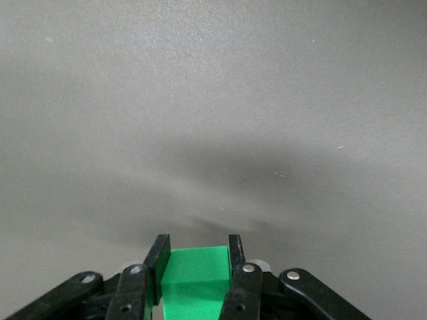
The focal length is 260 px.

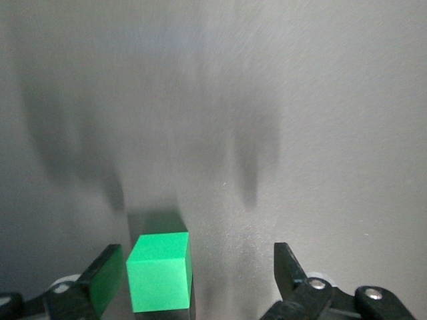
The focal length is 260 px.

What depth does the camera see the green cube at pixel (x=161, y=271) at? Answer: 0.143 metres.
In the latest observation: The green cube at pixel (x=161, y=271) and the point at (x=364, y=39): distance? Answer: ~0.186 metres
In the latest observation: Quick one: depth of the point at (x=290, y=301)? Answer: About 0.089 metres.
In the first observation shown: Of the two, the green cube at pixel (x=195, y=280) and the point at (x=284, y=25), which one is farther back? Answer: Looks like the point at (x=284, y=25).
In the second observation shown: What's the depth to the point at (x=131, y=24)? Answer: Roughly 0.155 metres.
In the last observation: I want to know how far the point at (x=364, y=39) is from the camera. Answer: Looks like 0.161 metres.
